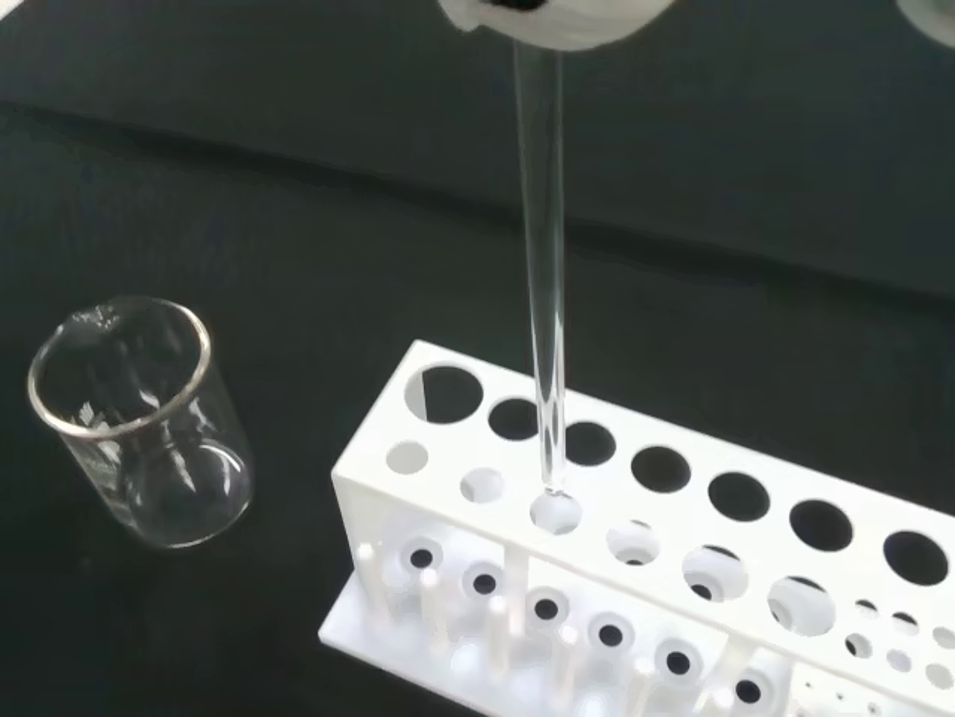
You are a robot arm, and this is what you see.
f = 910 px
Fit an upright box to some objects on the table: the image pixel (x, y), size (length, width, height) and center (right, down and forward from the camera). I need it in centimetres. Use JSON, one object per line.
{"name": "glass beaker", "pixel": [133, 387], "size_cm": [7.1, 6.6, 9.9], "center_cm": [-14.2, 3.2, 40.1]}

